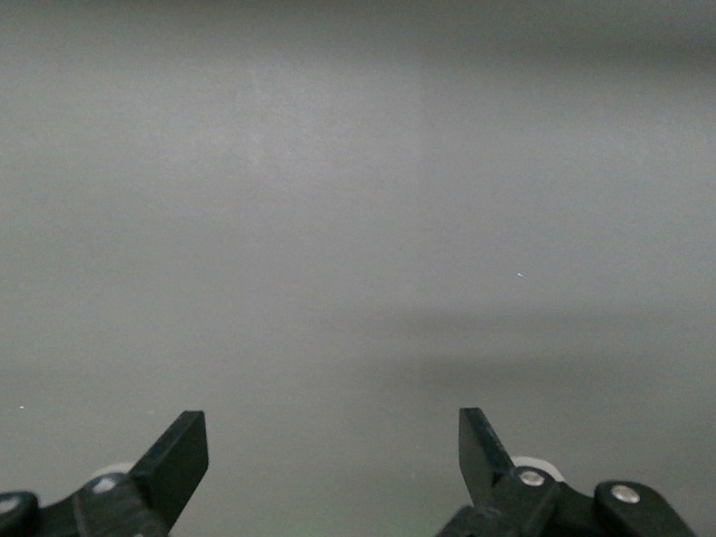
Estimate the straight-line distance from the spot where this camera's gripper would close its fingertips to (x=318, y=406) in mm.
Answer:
468

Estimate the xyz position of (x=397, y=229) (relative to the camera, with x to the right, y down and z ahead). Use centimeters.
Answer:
(4.8, -5.7, 57.1)

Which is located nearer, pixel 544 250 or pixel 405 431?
pixel 544 250

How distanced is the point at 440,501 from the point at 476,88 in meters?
0.576

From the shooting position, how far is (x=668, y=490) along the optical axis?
24.73 inches

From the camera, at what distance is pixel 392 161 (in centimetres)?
55.8

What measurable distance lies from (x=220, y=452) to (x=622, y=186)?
2.175 feet

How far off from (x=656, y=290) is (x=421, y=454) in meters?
0.395

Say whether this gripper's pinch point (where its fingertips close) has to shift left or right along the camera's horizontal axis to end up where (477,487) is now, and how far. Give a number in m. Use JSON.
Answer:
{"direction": "right", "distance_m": 0.045}

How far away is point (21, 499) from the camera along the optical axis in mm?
99

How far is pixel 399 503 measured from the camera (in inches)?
25.03

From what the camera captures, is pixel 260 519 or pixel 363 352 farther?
pixel 260 519

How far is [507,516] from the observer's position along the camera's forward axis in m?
0.088

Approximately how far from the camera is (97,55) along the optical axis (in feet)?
1.774

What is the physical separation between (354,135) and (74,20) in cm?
37.4

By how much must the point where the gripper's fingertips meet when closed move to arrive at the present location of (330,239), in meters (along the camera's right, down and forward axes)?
(-0.030, -0.106, 0.411)

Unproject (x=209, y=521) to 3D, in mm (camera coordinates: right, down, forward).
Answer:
(-228, 373, 646)

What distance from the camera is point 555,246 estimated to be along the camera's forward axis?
57.3 cm

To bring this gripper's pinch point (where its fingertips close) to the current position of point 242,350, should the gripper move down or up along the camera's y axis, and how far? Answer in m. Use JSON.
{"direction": "down", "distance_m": 0.045}

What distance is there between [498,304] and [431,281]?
0.319ft

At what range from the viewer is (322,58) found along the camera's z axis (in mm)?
539

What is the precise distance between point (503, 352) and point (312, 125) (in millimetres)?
397

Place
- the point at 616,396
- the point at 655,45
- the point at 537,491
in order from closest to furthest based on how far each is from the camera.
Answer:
1. the point at 537,491
2. the point at 655,45
3. the point at 616,396

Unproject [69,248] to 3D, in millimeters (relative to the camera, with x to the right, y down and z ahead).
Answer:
(-394, -33, 581)

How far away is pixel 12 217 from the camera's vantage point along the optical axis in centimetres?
57.4

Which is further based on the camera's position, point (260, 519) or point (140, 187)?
point (260, 519)

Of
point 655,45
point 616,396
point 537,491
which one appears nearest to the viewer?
point 537,491
